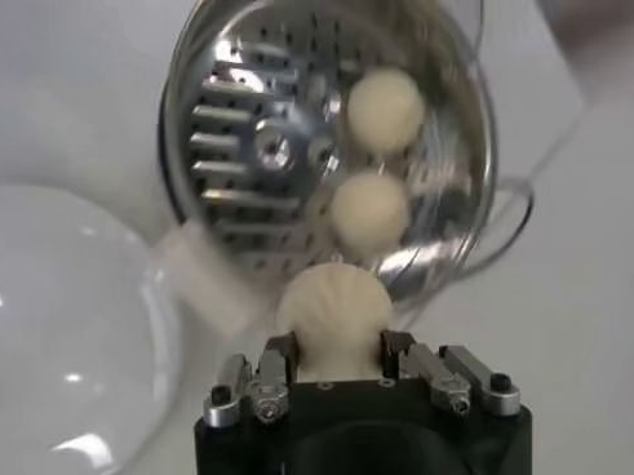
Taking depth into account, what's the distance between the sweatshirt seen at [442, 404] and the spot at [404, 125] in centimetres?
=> I don't see the sweatshirt anywhere in the frame.
